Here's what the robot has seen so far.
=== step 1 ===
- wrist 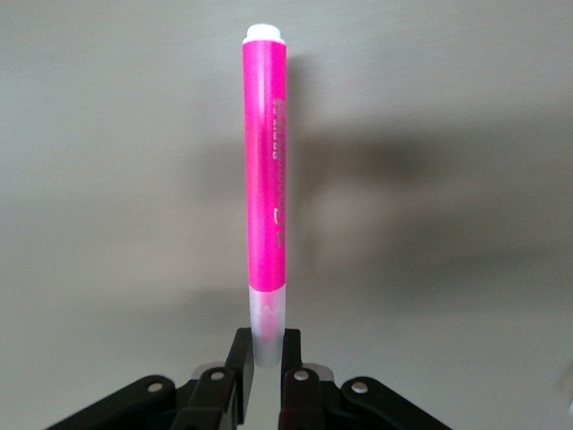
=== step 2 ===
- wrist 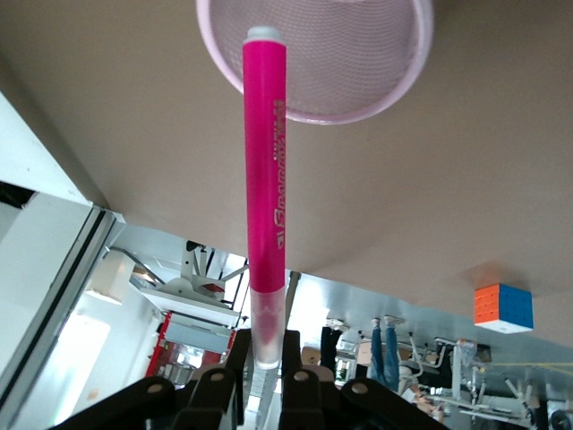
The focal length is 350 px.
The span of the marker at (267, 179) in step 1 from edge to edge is 1.4 centimetres.
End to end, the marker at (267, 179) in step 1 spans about 13.2 centimetres.
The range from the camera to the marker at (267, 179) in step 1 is 12.3 centimetres.
